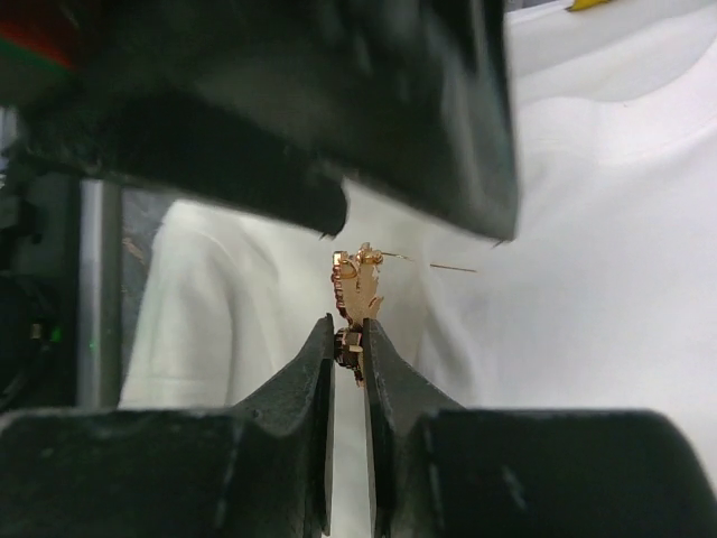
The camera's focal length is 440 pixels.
Prompt: What's the z-distance of the brooch seen at [359, 287] from the camera?
Response: ~14.7 centimeters

Prompt: Give the depth of pixel [356, 432] relative to the camera.
Response: ~16.1 centimeters

Prompt: How much is the distance from the brooch seen at [359, 287] to pixel [249, 373]?
Response: ~6.4 centimeters

Prompt: Camera distance of pixel [249, 373]?
Response: ~17.6 centimeters

Prompt: depth check: pixel [170, 182] vs pixel [126, 435], which is farther
Response: pixel [170, 182]

Prompt: Checking: how far is pixel [106, 333] from my camera right now?
Response: ~19.9 centimeters

Prompt: Tell me how far into the scene pixel [604, 297] sits, measured from the camera.
Response: ~16.9 centimeters

